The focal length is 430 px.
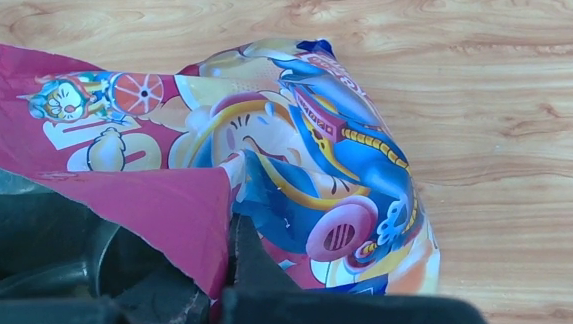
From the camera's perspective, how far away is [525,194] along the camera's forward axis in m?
0.413

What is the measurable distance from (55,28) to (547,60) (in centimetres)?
49.4

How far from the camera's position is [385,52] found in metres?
0.432

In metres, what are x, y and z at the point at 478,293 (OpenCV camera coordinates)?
(0.171, 0.119, 0.400)

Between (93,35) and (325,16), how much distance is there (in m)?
0.242

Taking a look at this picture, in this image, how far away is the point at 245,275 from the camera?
88mm

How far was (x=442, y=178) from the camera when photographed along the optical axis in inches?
16.34

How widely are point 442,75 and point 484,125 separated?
0.061 m

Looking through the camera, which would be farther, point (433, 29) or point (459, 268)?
point (433, 29)

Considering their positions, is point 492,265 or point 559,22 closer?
point 492,265

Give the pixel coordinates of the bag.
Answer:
[302,177]

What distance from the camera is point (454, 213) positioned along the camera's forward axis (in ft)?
1.346

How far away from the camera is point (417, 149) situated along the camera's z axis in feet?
1.374

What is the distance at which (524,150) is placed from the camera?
41.8cm

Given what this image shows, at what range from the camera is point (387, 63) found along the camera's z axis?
0.431 meters

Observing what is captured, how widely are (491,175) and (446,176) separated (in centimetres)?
4.0

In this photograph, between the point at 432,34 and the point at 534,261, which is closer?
the point at 534,261

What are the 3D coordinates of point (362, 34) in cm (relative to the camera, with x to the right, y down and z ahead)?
(7.3, -12.5, 43.5)
